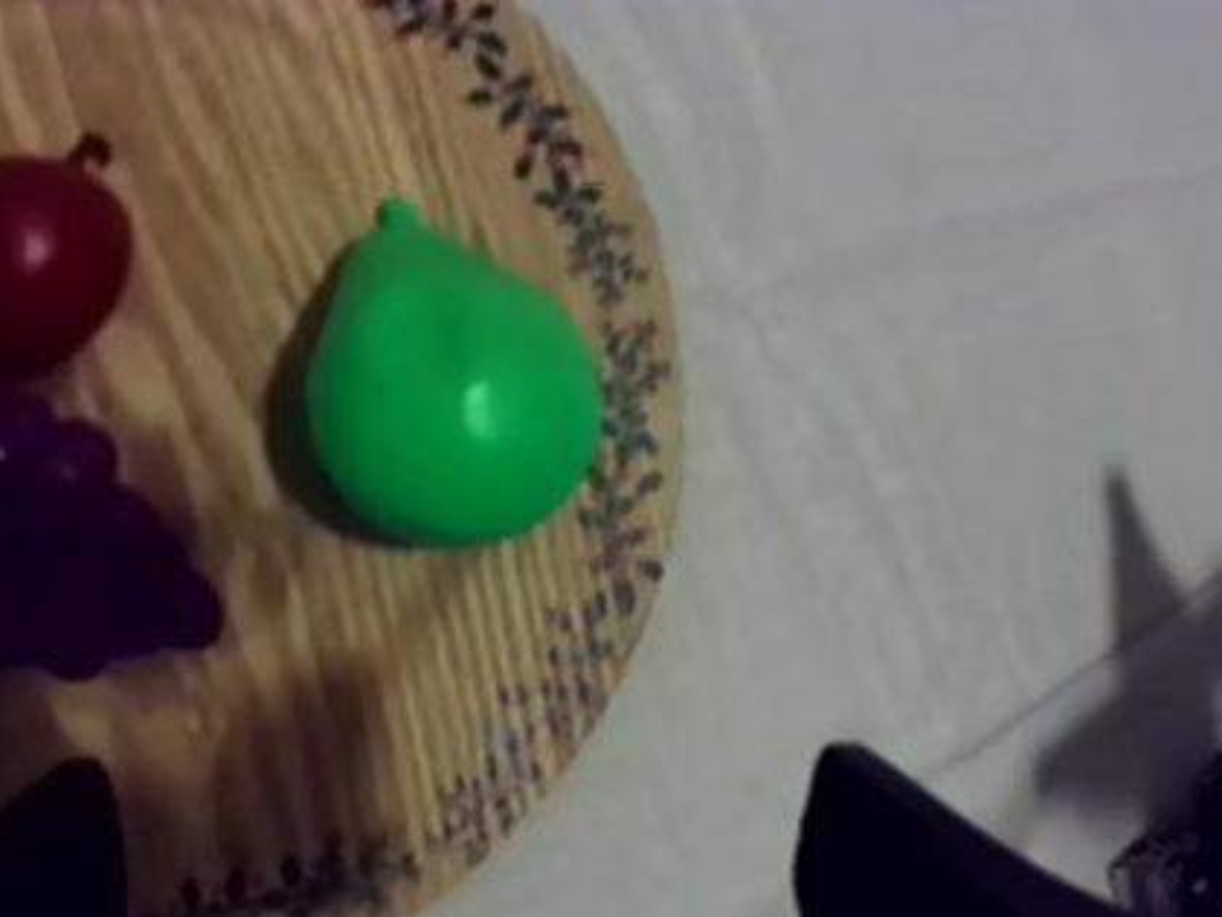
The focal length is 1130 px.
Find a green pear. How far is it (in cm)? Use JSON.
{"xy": [445, 393], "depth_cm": 24.1}
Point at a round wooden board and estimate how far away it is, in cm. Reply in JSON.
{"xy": [346, 726], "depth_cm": 29.2}
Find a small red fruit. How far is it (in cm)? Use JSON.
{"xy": [27, 256], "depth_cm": 22.7}
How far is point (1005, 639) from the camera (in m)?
0.375
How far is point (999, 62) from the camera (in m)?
0.397
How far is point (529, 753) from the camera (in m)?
0.303
